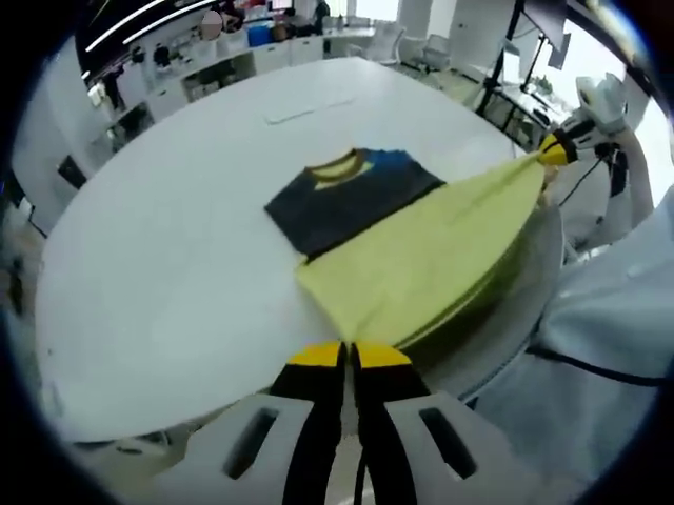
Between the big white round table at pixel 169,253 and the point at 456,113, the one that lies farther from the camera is the point at 456,113.
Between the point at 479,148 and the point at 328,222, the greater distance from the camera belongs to the point at 479,148.
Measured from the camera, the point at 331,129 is 531 millimeters away.
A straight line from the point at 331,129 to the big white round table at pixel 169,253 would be 487 millimeters long.
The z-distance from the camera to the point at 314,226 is 373 millimeters.
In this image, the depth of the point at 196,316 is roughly 293 millimeters.
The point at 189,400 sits 222 millimeters from the camera.
